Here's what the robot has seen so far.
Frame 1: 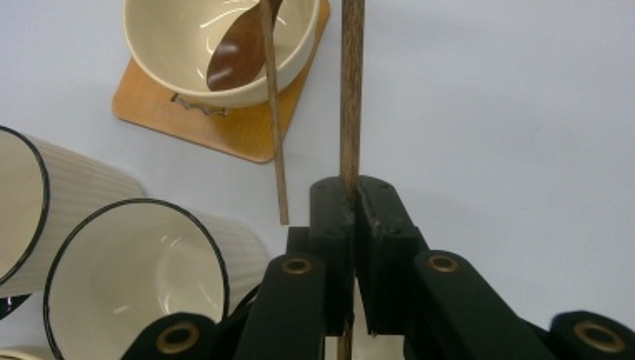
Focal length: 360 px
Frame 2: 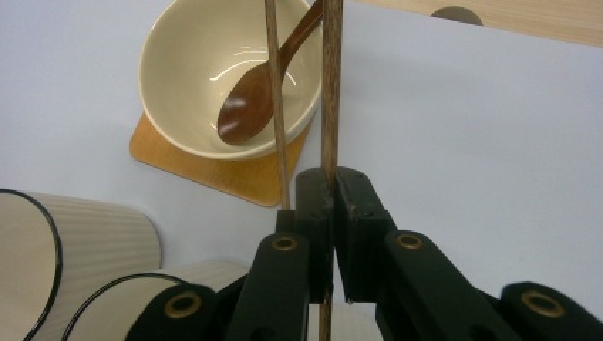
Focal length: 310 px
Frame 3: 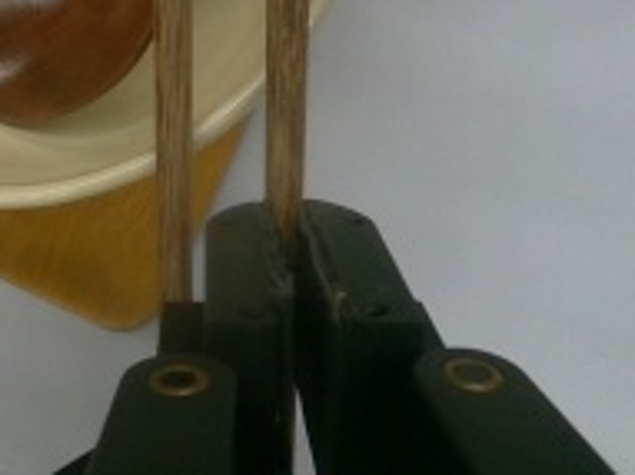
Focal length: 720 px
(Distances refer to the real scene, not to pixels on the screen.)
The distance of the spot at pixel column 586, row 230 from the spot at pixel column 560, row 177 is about 1.4 cm.
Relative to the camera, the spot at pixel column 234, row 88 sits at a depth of 9.3 cm.
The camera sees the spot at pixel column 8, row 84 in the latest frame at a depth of 15.0 cm.
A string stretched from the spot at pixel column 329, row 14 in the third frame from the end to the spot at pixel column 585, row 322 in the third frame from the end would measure 26.9 cm.
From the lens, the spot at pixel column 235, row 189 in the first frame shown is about 26.2 cm away.
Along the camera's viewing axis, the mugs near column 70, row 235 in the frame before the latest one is 16.0 cm out.
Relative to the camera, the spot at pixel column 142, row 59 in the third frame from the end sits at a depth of 21.3 cm.
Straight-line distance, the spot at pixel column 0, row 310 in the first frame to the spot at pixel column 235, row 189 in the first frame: 16.8 cm.
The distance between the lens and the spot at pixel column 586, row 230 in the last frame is 18.2 cm.
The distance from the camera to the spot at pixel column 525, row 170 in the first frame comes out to 24.6 cm.
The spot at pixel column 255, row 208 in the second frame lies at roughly 24.0 cm from the camera.
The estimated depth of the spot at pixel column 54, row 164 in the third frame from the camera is 13.7 cm.
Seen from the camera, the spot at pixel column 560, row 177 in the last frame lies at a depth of 18.2 cm.
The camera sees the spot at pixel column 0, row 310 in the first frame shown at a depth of 23.1 cm.
